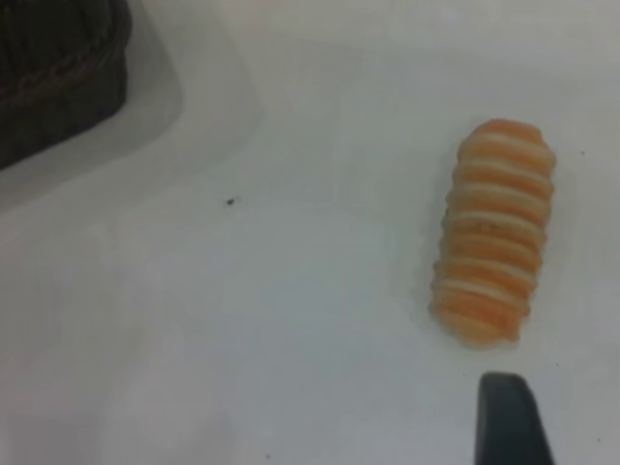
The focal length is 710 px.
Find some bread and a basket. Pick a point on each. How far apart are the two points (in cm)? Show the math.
Bread: pixel (494, 235), depth ≈ 42.0 cm
Basket: pixel (52, 63), depth ≈ 46.1 cm
Offset in the image plane ≈ 30.0 cm
Depth offset = 46.1 - 42.0 = 4.1 cm
Total distance = sqrt(offset in the image plane^2 + depth offset^2) = sqrt(30.0^2 + 4.1^2) = 30.3 cm
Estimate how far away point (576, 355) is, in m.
0.429
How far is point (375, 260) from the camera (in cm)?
46.6
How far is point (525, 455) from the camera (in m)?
0.097
